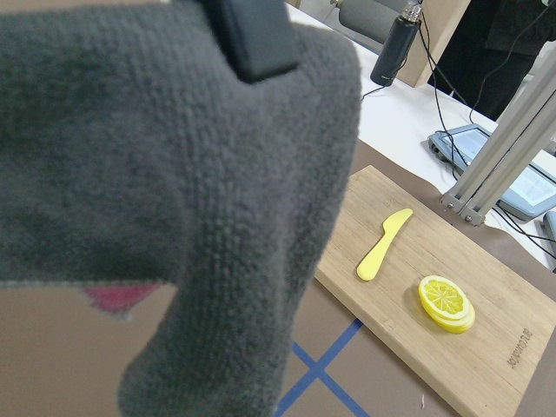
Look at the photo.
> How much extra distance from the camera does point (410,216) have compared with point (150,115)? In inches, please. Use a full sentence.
The depth gap between point (150,115) and the farther point (410,216) is 20 inches.
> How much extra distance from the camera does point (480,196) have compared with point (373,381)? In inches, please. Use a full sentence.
The depth gap between point (373,381) and the farther point (480,196) is 8 inches.
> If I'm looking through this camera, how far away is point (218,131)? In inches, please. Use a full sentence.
The distance between the lens and point (218,131) is 3 inches.
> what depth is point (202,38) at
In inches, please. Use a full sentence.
Point (202,38) appears at a camera distance of 3 inches.
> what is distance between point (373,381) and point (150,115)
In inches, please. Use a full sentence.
The actual distance between point (373,381) and point (150,115) is close to 16 inches.
